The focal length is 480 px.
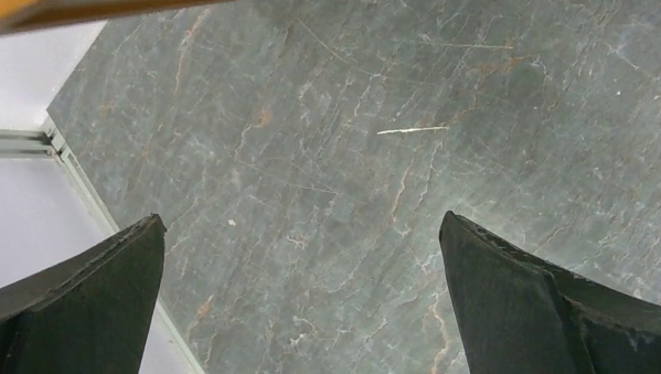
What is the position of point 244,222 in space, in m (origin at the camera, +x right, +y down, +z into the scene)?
(-0.099, 0.040, 0.545)

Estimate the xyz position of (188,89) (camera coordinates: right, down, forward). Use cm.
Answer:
(-17.3, -11.8, 56.7)

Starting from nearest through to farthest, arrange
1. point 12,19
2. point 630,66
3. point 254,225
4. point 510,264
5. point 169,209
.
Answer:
point 510,264 → point 12,19 → point 630,66 → point 254,225 → point 169,209

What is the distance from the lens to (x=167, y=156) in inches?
23.03

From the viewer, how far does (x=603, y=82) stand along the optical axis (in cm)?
39.9

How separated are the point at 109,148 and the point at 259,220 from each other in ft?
0.816

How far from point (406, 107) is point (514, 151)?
10.7 centimetres

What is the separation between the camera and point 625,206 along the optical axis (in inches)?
15.69

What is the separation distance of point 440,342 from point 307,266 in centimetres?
15.3

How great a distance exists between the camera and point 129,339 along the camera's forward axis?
118 millimetres

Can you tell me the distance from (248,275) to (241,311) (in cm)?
4.5

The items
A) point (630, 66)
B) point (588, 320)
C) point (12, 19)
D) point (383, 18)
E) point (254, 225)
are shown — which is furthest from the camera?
point (254, 225)

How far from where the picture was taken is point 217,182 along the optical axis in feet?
1.825

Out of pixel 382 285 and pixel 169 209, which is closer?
pixel 382 285

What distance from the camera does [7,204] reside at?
2.001ft

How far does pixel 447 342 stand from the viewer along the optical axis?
1.514 feet

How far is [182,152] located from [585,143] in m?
0.429

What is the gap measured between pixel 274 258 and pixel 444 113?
239mm

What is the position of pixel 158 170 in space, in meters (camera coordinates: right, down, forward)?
(-0.217, -0.021, 0.591)

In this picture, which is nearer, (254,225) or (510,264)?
(510,264)

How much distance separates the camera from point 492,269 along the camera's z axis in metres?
0.112

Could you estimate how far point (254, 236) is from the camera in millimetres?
540

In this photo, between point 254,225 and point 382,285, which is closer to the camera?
point 382,285
